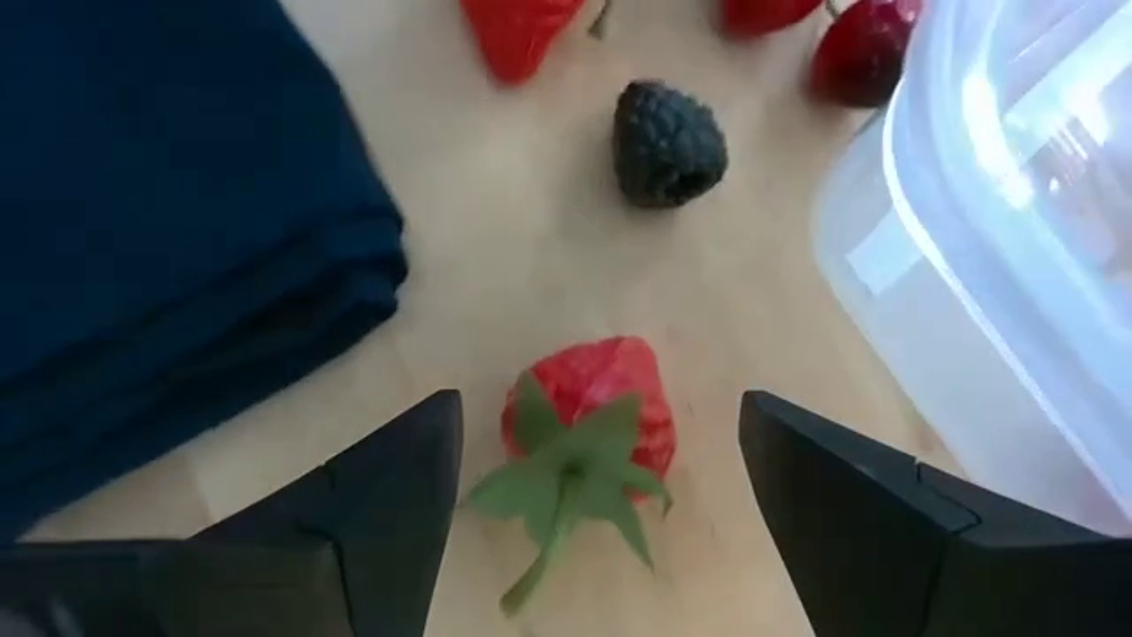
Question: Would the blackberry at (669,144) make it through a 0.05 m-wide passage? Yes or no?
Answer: yes

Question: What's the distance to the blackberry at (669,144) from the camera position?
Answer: 11.3 cm from the camera.

